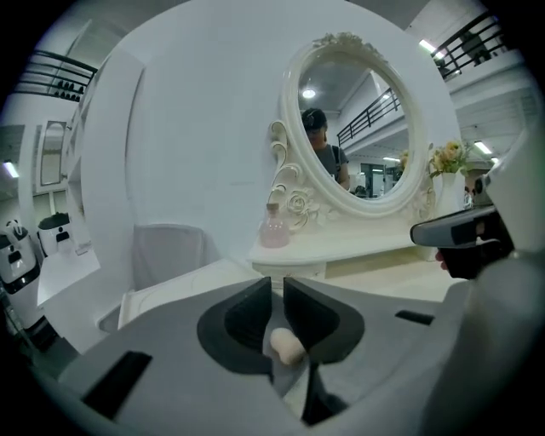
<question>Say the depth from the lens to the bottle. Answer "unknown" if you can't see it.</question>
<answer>About 0.306 metres</answer>
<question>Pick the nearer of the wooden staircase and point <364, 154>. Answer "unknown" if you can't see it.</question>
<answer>unknown</answer>
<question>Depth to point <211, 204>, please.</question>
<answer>About 0.413 metres</answer>
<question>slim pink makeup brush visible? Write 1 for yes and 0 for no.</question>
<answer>0</answer>
